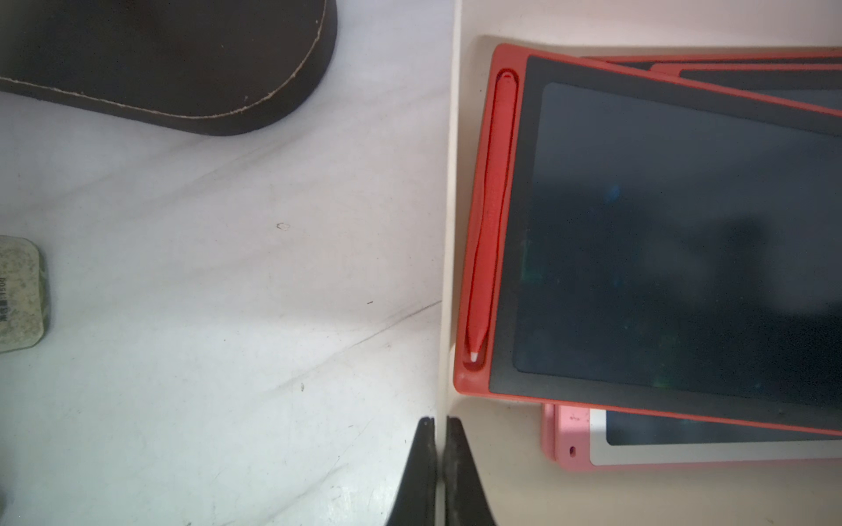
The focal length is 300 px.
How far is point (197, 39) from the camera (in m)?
0.135
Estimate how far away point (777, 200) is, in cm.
13.8
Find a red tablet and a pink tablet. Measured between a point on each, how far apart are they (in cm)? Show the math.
Red tablet: at (653, 282), depth ≈ 13.3 cm
Pink tablet: at (589, 439), depth ≈ 14.1 cm
Offset in the image plane ≈ 7.5 cm
Depth offset = 14.1 − 13.3 = 0.8 cm
Total distance = √(offset in the image plane² + depth offset²) = √(7.5² + 0.8²) = 7.5 cm
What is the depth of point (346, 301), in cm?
15.2
